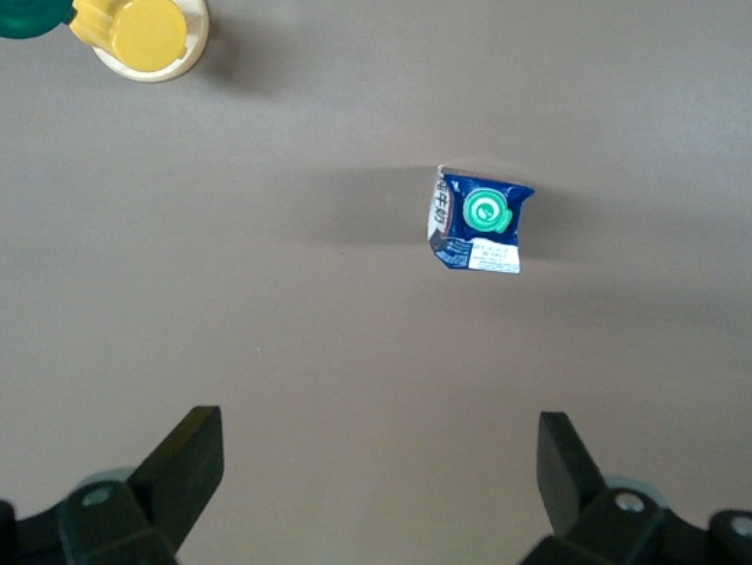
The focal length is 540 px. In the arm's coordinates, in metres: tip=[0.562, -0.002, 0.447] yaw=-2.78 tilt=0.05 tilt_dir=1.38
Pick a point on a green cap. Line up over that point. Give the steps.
Green cap: pixel (486, 207)
Where the gripper would land: (416, 241)
Error right in the picture: about 0.063 m
Error up in the picture: about 0.049 m
Picture right, in the arm's axes = (cos(yaw), sin(yaw)) = (cos(-2.78), sin(-2.78)) = (-0.935, -0.354)
Picture up, in the arm's axes = (-sin(yaw), cos(yaw)) = (0.354, -0.935)
Move = error right * picture right + error up * picture up = 0.063 * (-0.935, -0.354) + 0.049 * (0.354, -0.935) = (-0.042, -0.068) m
Target = tip + move = (0.562, -0.002) + (-0.042, -0.068) = (0.520, -0.070) m
Length of the move = sqrt((-0.042)^2 + (-0.068)^2) = 0.080 m
Lined up already (within 0.02 m)? 0.080 >= 0.02, so no
